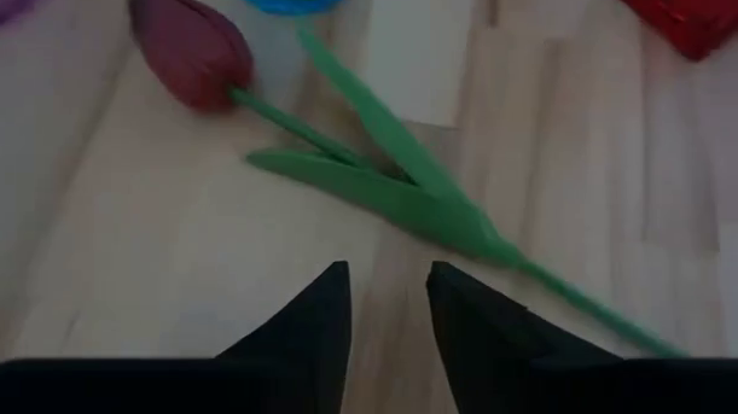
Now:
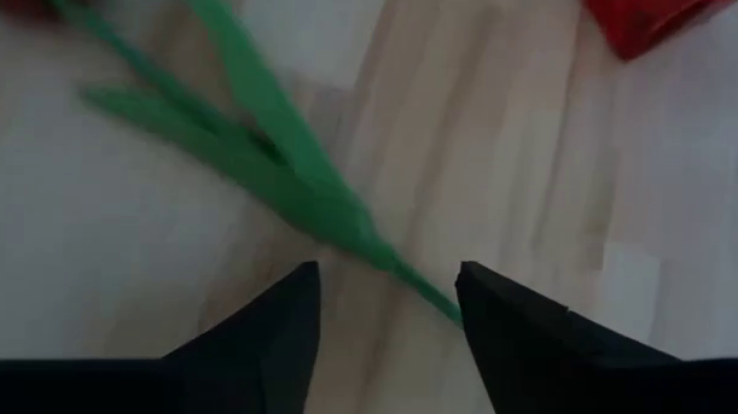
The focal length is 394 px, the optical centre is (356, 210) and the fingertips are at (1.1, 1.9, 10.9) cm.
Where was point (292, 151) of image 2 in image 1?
[416, 172]
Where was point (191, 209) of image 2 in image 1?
[339, 236]
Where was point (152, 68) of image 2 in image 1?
[300, 126]
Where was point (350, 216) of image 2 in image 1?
[473, 221]
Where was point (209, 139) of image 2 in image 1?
[351, 172]
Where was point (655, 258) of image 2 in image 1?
out of view
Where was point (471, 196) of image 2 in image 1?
[572, 197]
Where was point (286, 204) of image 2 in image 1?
[417, 221]
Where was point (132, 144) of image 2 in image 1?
[288, 191]
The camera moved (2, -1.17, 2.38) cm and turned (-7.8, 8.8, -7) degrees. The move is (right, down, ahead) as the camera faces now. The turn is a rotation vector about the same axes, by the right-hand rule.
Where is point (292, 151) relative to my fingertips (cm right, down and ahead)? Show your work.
In image 1: (416, 172)
Lens distortion: small
Corrected for the turn = (416, 172) rotated by (7.8, -8.8, 7) degrees = (363, 122)
Shift in x = 363 - 292 = 71 px
Pixels from centre = 363 - 356 = 7 px
Depth = (focal length · move right - pixels from centre · move ahead) / shift = (394 · 2 - 7 · 2.38) / 71 = (788 - 16.66) / 71 = 771.34 / 71 = 10.9 cm
Right of the camera = (x - centre x) · depth / focal length = (292 - 356) · 10.9 / 394 = -1.8 cm
Down from the camera = (y - centre y) · depth / focal length = (151 - 210) · 10.9 / 394 = -1.6 cm
Offset = (right, down, depth) - fingertips = (-1.8, -1.6, 10.9) - (1.1, 1.9, 10.9) = (-2.9, -3.5, 0.0) cm
If I closed now, would that point be between the fingertips? no
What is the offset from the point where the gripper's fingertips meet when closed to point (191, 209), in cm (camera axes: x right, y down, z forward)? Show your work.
In image 1: (339, 236)
Lens distortion: small
Corrected for the turn = (339, 236) rotated by (7.8, -8.8, 7) degrees = (278, 176)
Shift in x = 278 - 191 = 87 px
Pixels from centre = 278 - 356 = -78 px
Depth = (focal length · move right - pixels from centre · move ahead) / shift = (394 · 2 - (-78) · 2.38) / 87 = (788 - (-185.64)) / 87 = 973.64 / 87 = 11.2 cm
Right of the camera = (x - centre x) · depth / focal length = (191 - 356) · 11.2 / 394 = -4.7 cm
Down from the camera = (y - centre y) · depth / focal length = (209 - 210) · 11.2 / 394 = 0.0 cm
Offset = (right, down, depth) - fingertips = (-4.7, 0.0, 11.2) - (1.1, 1.9, 10.9) = (-5.8, -1.9, 0.3) cm
If I closed now, would that point be between the fingertips? no
